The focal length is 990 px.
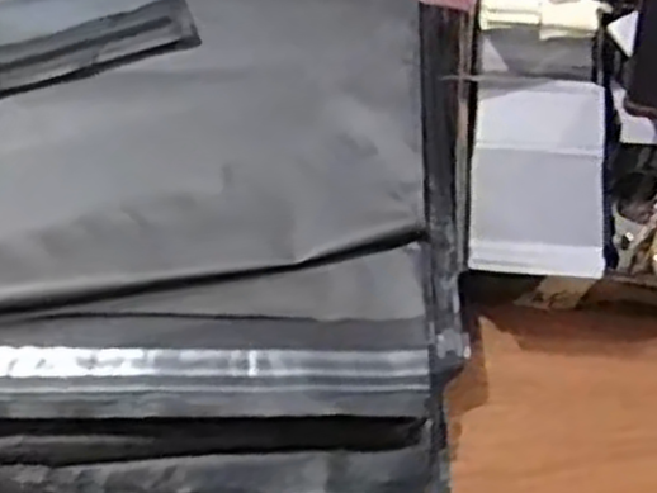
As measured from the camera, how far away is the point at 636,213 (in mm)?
744

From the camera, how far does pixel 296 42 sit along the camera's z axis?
826 mm

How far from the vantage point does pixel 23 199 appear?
29.86 inches

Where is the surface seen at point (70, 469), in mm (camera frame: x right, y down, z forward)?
(-170, 147, 701)

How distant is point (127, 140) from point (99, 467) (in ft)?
0.80

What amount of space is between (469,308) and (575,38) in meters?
0.22

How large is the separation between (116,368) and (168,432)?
55 millimetres

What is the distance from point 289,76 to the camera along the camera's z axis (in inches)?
31.86

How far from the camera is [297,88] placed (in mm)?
804

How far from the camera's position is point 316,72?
809mm

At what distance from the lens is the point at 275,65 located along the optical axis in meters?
0.82

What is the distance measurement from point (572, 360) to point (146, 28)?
17.34 inches

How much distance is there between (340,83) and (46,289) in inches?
10.74

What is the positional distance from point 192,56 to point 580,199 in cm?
34.4

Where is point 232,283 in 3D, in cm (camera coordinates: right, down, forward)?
(-6.8, 2.5, 73.0)

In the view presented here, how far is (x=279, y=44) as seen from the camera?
2.708 feet

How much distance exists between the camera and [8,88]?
81.0 centimetres

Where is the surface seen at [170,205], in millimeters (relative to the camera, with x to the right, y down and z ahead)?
(-117, -32, 762)
